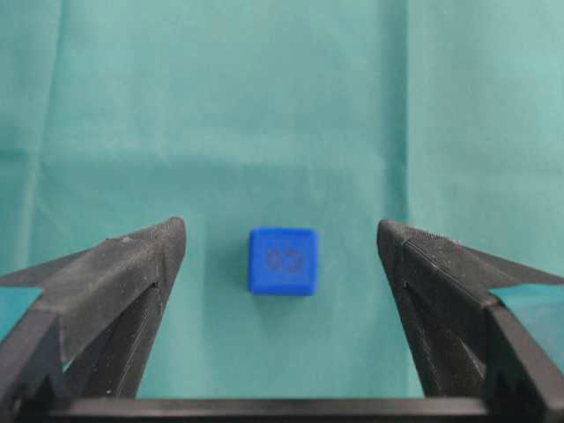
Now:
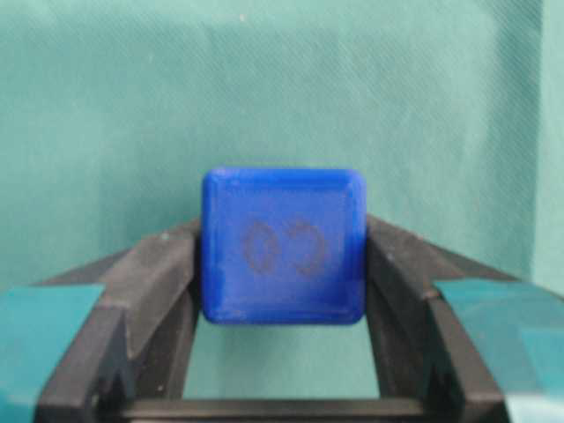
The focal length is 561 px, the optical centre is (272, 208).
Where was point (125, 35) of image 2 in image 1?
[203, 169]
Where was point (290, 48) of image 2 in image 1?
[284, 175]
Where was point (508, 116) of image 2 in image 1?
[393, 208]
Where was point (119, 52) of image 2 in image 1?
[200, 177]
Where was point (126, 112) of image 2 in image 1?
[203, 206]
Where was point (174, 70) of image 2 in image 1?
[227, 185]
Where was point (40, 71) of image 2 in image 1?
[161, 186]
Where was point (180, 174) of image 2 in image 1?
[229, 237]
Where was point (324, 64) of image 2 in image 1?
[301, 183]
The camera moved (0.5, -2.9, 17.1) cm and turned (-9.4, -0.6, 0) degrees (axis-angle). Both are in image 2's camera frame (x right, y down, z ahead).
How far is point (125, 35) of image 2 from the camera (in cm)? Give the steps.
Match in image 1: (203, 169)
Lens distortion: small
Without the rotation = (203, 169) rotated by (9.4, 0.6, 0) degrees = (207, 75)
Shift in x = 207 - 125 = 82 px
Pixels from centre = 207 - 272 = -65 px
Depth = (focal length * move right - pixels from centre * move ahead) / shift = (561 * 0.5 - (-65) * 17.1) / 82 = (280.5 - (-1111.5)) / 82 = 1392 / 82 = 17.0 cm
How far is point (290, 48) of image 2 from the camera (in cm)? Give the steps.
Match in image 1: (284, 175)
Lens distortion: small
Without the rotation = (284, 175) rotated by (9.4, 0.6, 0) degrees = (290, 81)
Shift in y = 81 - 48 = 33 px
Pixels from centre = 81 - 208 = -127 px
Depth = (focal length * move down - pixels from centre * move ahead) / shift = (561 * (-2.9) - (-127) * 17.1) / 33 = (-1626.9 - (-2171.7)) / 33 = 544.8 / 33 = 16.5 cm
